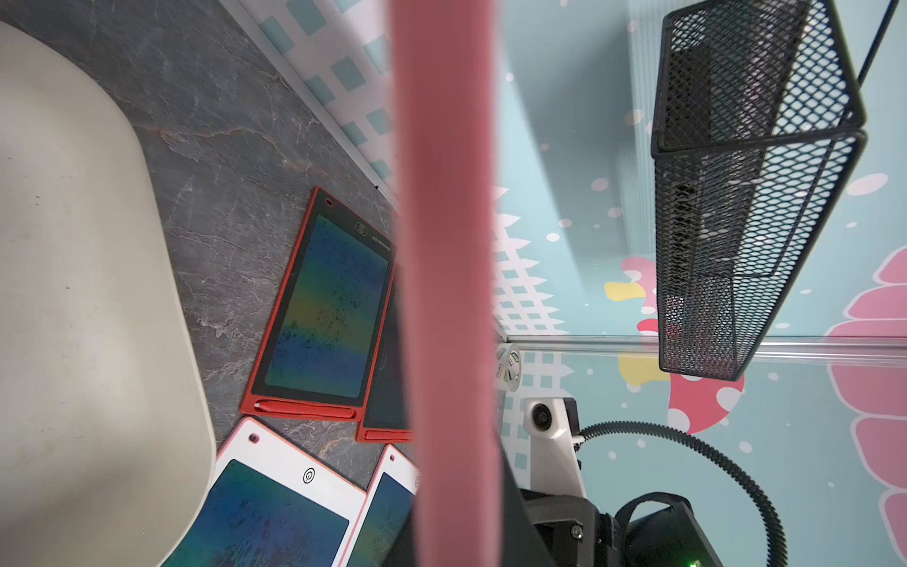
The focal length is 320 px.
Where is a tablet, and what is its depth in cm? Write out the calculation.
Pixel: (313, 365)
Opposite edges: (299, 417), (360, 217)
Size in pixels = √((360 − 299)² + (417 − 217)²) = 209 px
Actual size ≈ 23.2 cm
Distance = focal length × actual size / size in pixels = 320 × 23.2 / 209 = 35.5 cm
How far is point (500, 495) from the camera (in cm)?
6.6
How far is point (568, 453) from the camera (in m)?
0.273
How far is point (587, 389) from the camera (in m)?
0.787
